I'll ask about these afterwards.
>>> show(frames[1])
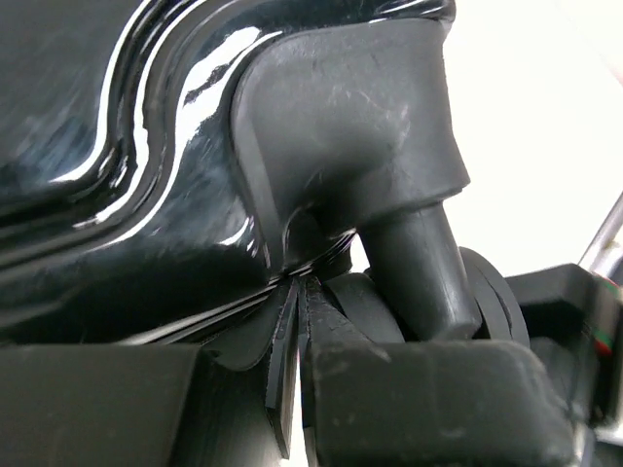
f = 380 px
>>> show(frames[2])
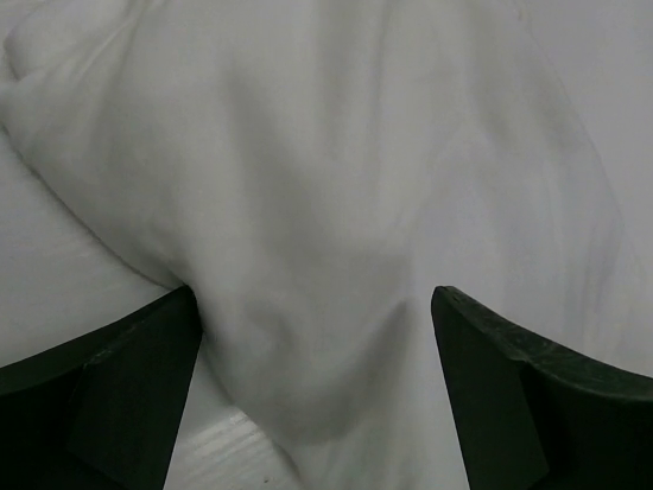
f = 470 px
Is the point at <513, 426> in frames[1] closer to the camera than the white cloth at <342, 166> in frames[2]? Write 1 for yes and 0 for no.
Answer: 1
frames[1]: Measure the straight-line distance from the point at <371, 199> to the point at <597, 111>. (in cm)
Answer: 44.8 cm
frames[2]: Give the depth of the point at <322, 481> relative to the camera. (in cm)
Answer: 16.6 cm
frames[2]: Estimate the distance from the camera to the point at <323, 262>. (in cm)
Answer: 15.2 cm
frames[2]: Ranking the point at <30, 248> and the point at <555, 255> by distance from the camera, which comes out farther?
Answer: The point at <555, 255>
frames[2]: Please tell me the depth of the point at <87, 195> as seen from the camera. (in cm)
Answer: 13.2 cm
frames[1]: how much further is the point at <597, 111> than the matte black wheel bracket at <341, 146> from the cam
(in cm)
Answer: 31.3 cm
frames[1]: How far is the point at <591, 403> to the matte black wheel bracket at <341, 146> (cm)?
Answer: 11.7 cm
